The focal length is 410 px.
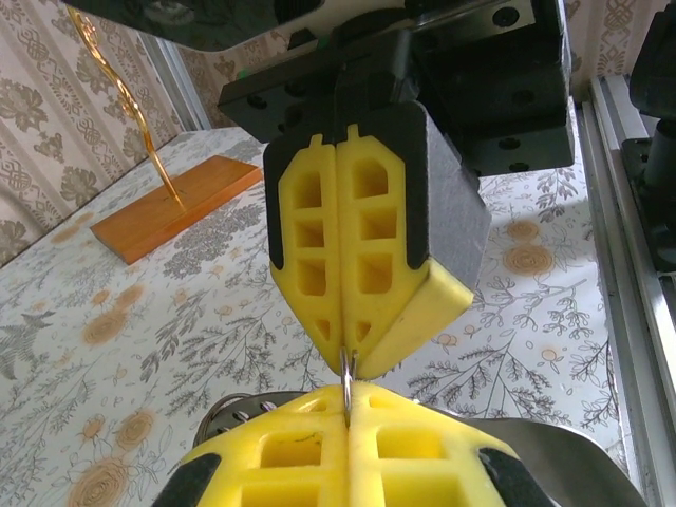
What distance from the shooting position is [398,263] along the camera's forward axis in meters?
0.096

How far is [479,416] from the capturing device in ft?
0.824

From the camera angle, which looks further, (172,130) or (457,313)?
(172,130)

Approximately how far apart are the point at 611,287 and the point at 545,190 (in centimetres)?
13.7

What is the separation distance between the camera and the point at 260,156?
0.644 meters

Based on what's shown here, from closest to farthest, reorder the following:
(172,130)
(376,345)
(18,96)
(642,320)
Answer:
(376,345), (642,320), (18,96), (172,130)

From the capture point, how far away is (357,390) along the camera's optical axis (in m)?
0.085

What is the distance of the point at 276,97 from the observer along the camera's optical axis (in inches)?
5.06

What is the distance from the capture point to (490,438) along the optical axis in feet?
0.218

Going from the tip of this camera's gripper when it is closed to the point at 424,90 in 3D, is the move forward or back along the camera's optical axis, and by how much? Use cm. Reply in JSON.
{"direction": "forward", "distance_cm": 1.8}

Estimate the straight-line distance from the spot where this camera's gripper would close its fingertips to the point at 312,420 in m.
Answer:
0.022

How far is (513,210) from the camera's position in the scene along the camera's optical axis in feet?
1.305

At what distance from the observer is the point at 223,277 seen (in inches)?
16.63

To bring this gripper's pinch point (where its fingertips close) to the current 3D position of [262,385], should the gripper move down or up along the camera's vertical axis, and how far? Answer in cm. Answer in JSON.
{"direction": "down", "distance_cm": 6.3}

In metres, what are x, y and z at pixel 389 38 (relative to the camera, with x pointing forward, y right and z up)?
(0.105, 0.012, 0.056)

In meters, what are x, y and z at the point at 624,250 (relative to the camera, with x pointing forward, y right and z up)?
(0.331, 0.230, 0.003)

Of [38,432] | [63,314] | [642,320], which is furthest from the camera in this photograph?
[63,314]

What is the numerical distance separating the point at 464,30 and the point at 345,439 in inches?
3.95

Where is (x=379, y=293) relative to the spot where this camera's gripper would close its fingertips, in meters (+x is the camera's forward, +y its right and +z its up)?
(0.009, 0.008, 0.025)

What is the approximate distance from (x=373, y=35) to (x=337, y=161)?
0.122ft

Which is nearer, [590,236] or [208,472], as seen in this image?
[208,472]

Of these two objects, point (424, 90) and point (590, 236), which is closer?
point (424, 90)

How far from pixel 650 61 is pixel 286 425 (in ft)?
1.193

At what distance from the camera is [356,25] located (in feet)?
0.394

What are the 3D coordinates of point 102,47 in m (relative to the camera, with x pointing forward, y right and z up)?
(0.691, -0.405, 0.352)

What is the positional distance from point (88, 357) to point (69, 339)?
0.146 ft

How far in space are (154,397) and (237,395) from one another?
0.078 metres
